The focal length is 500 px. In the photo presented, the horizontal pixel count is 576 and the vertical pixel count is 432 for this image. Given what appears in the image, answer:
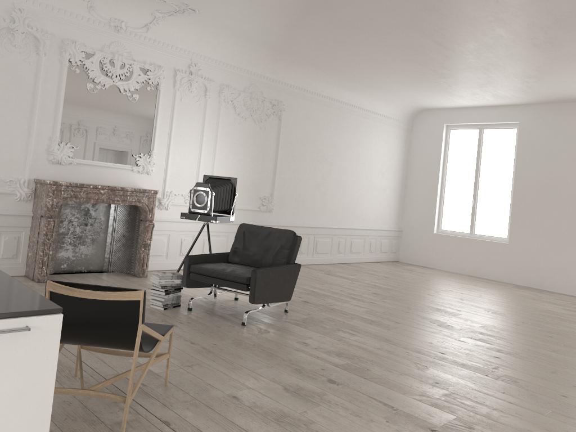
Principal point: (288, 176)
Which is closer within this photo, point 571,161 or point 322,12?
point 322,12

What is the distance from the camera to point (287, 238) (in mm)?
5787

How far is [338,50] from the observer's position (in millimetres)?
8202

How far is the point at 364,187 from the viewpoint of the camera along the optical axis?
11.3 m

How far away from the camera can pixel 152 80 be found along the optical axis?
292 inches

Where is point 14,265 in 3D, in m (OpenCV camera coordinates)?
(-3.42, 1.11, 6.22)

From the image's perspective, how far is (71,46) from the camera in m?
6.54

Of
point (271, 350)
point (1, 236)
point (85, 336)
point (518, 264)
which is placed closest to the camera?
point (85, 336)

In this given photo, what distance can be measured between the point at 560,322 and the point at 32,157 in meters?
7.40

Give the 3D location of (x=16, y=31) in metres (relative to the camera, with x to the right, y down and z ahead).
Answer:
(-3.32, -1.76, 6.07)

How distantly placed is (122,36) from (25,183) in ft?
7.94

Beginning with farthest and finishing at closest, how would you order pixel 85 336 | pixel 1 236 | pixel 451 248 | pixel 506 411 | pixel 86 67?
pixel 451 248 → pixel 86 67 → pixel 1 236 → pixel 506 411 → pixel 85 336

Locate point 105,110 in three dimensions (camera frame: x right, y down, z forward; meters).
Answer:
(-2.56, -0.92, 6.96)

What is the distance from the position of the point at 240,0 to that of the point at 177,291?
3.74 metres

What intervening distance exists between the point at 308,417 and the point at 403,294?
5.02 meters

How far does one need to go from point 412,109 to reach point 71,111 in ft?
26.7

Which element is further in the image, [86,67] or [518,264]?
[518,264]

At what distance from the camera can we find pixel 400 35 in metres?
7.14

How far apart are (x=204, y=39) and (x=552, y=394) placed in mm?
6524

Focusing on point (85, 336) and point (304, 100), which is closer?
point (85, 336)

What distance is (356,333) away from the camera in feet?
17.1

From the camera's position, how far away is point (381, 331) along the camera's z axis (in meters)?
5.43

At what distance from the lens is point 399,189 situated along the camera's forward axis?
40.5 ft
